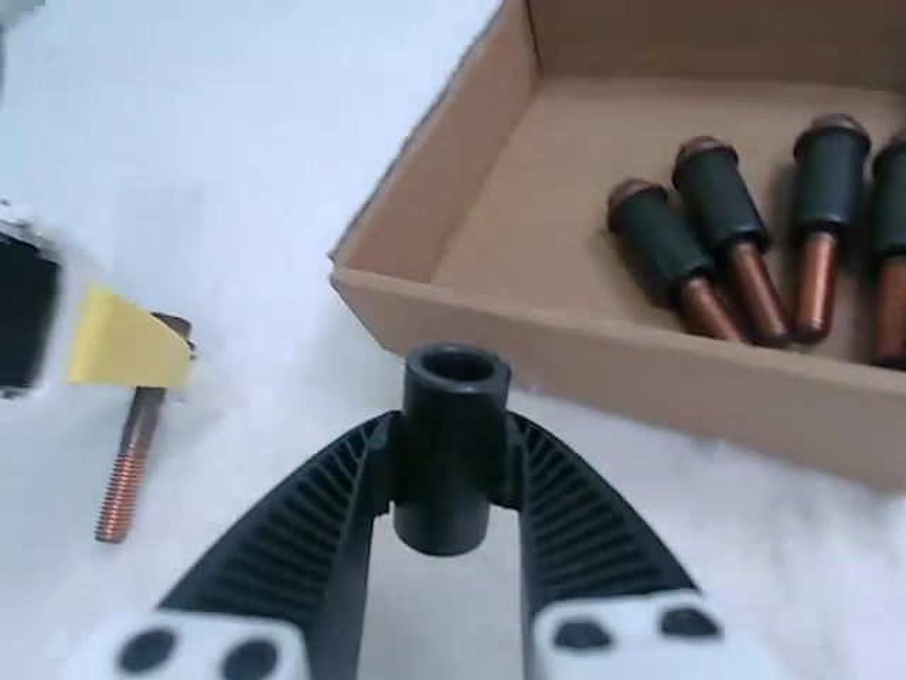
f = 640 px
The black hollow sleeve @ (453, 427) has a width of 0.7 inches.
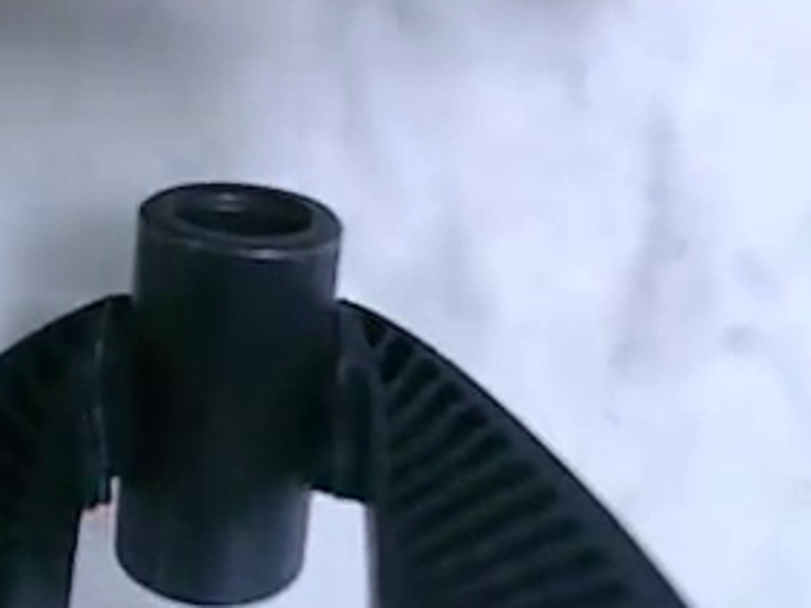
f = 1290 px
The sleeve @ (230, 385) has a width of 0.7 inches.
